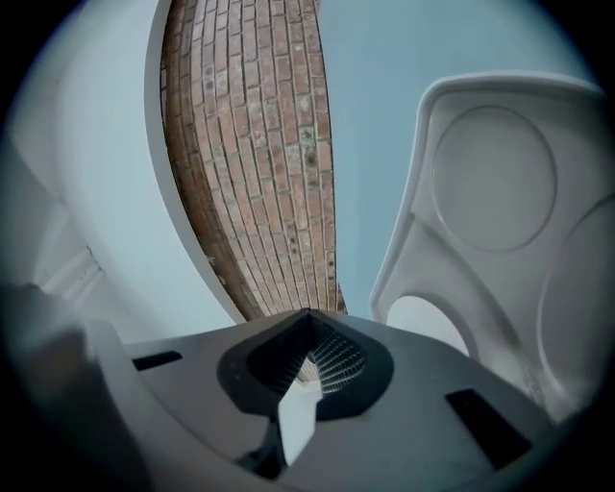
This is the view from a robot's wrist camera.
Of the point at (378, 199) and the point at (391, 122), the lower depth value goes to the point at (391, 122).
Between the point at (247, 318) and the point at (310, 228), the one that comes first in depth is the point at (310, 228).
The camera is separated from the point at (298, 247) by 75.3 centimetres.
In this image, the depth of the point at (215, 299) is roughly 73.9 centimetres.
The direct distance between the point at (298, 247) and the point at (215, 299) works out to 58.4 centimetres.
